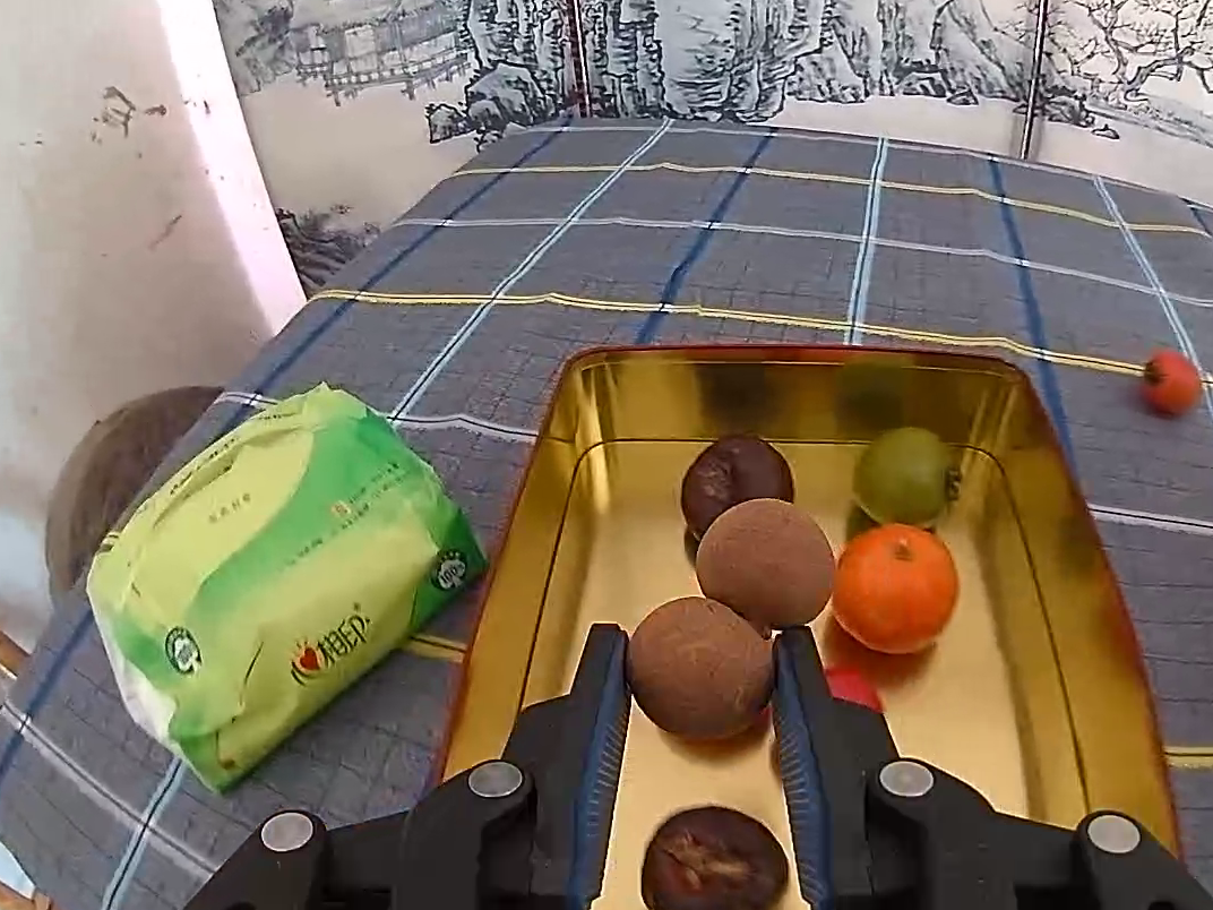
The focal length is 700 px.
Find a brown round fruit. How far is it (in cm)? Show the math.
Pixel: (700, 667)
Endpoints: (665, 733), (734, 612)
Span in pixels = √((734 − 665)² + (733 − 612)²) = 139 px
Real span ≈ 2.3 cm
Depth = focal length × real span / span in pixels = 700 × 2.3 / 139 = 11.6 cm
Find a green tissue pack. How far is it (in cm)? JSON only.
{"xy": [277, 584], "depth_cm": 18.2}
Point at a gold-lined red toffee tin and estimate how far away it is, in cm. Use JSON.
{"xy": [584, 425], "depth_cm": 26.7}
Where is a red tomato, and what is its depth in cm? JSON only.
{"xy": [1169, 381], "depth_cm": 28.3}
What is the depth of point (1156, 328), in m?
0.355
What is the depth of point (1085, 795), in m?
0.168
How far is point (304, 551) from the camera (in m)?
0.191
